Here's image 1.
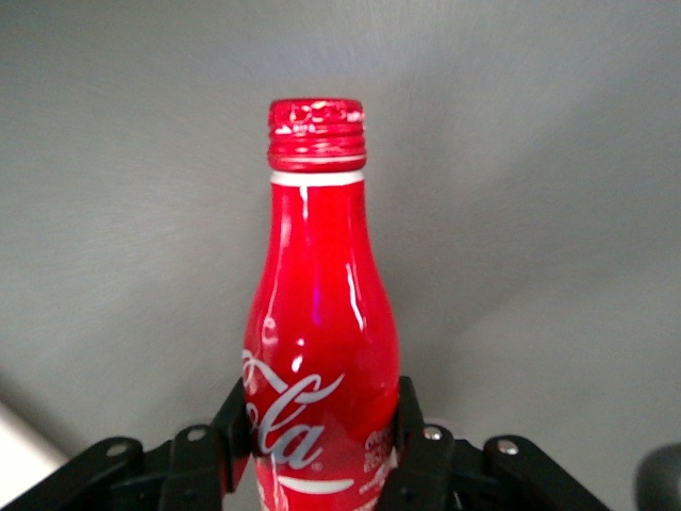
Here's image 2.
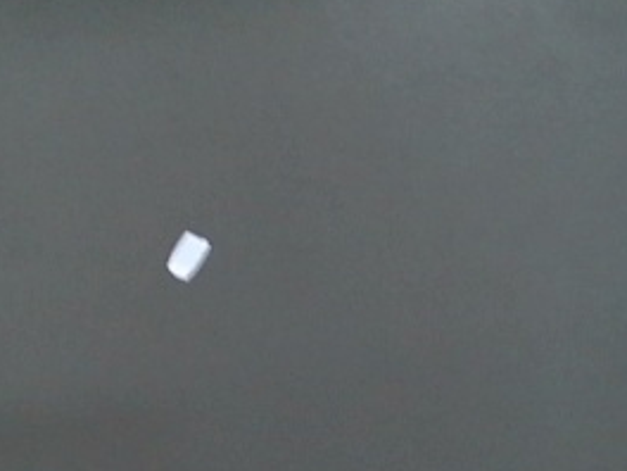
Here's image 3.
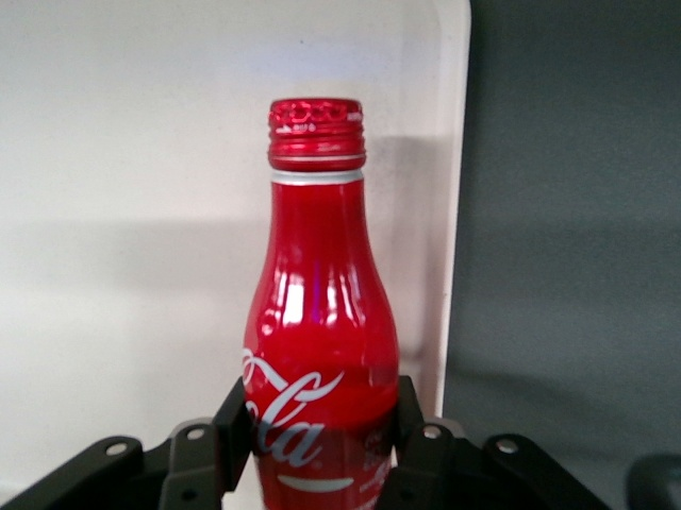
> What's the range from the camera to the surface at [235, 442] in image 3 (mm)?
118 mm
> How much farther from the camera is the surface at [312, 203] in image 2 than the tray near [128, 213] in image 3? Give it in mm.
429 mm
